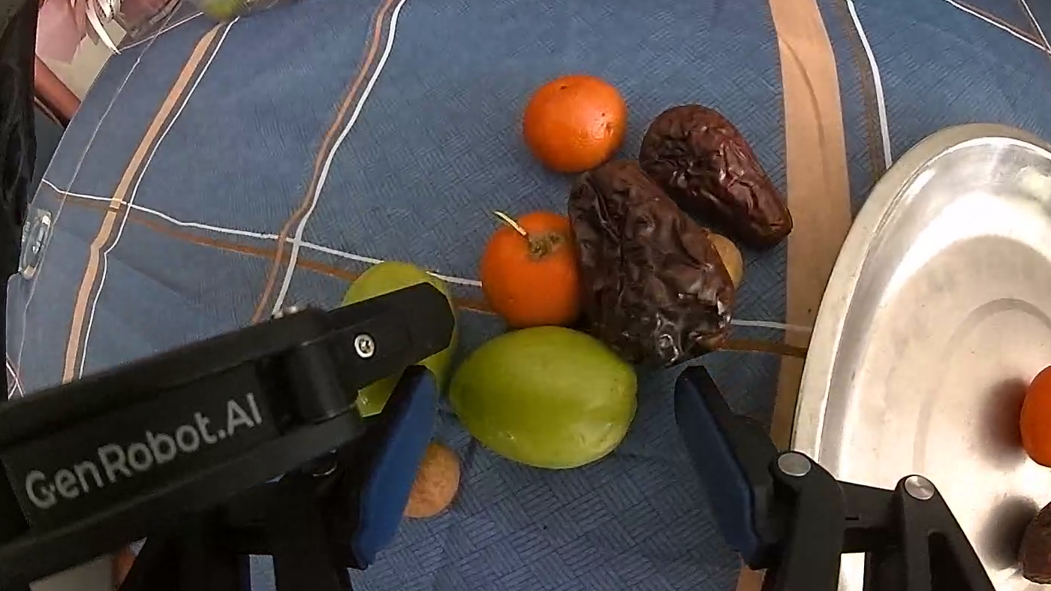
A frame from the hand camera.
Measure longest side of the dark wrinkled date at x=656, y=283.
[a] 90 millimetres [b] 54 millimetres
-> b
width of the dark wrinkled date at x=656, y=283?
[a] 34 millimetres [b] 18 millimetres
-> a
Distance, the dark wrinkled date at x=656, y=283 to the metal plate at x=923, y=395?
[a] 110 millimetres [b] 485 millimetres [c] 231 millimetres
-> a
